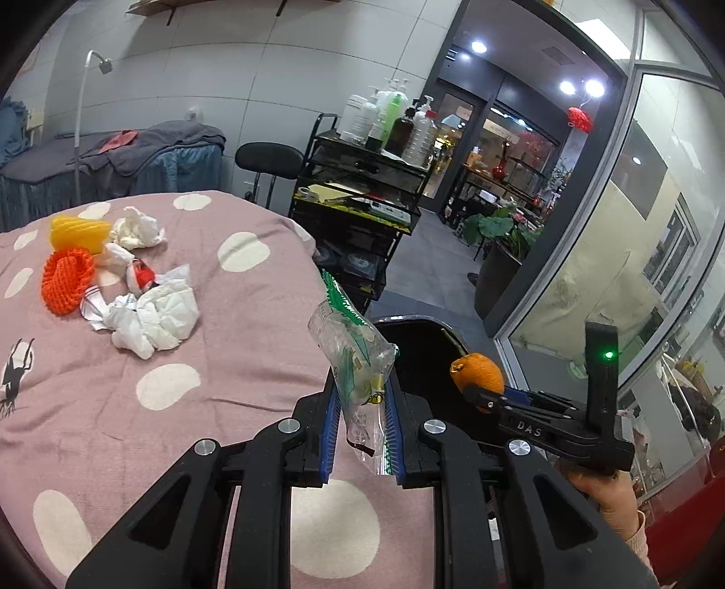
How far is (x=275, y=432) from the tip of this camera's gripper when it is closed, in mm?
63

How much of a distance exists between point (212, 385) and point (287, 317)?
10.1cm

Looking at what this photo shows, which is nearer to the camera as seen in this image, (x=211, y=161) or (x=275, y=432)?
(x=275, y=432)

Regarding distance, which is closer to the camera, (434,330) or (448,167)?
(434,330)

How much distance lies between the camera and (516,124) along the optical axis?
10.651ft

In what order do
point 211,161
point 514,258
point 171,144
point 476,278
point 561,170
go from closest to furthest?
point 171,144 < point 211,161 < point 514,258 < point 476,278 < point 561,170

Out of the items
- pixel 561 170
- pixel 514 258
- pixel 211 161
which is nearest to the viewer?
pixel 211 161

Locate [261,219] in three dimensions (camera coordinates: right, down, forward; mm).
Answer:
(-155, -129, 390)

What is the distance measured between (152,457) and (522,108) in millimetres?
5050

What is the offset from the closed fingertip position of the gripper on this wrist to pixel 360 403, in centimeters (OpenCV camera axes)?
(-0.1, 0.2, -3.2)

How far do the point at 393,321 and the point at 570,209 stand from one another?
4.643ft

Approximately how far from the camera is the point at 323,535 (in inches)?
4.73

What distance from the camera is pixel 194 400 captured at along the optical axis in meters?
0.183

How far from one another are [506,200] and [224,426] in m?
4.451

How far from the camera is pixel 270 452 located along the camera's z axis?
64 millimetres

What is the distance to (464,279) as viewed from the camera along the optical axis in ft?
8.617

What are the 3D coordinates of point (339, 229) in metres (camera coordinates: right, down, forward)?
(-0.075, -0.234, 0.849)

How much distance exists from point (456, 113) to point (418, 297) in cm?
330.3

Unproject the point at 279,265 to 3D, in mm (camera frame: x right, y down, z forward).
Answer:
(-102, -47, 325)

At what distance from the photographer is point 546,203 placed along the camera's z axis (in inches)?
137.51

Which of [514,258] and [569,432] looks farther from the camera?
[514,258]

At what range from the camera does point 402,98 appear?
0.710 meters

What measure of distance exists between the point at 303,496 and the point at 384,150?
848 millimetres

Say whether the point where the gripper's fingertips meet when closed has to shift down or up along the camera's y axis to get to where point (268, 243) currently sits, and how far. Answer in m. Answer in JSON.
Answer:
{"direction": "up", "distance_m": 0.115}

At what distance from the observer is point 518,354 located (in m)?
1.513

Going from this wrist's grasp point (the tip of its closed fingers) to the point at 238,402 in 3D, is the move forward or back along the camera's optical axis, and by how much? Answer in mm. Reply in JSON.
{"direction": "forward", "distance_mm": 53}

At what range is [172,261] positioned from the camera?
0.280m
